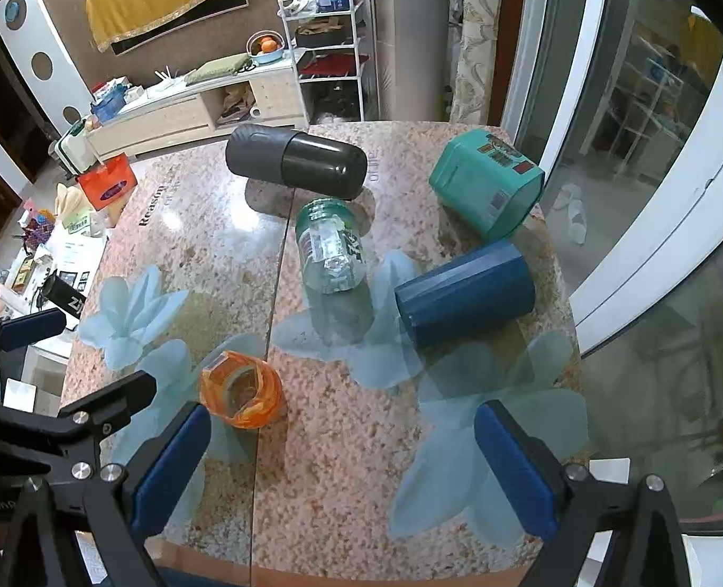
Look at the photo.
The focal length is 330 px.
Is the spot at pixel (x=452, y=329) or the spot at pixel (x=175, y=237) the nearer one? spot at pixel (x=452, y=329)
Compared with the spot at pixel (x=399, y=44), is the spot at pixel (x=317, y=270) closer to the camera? yes
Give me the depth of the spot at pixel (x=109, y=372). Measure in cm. 30.8
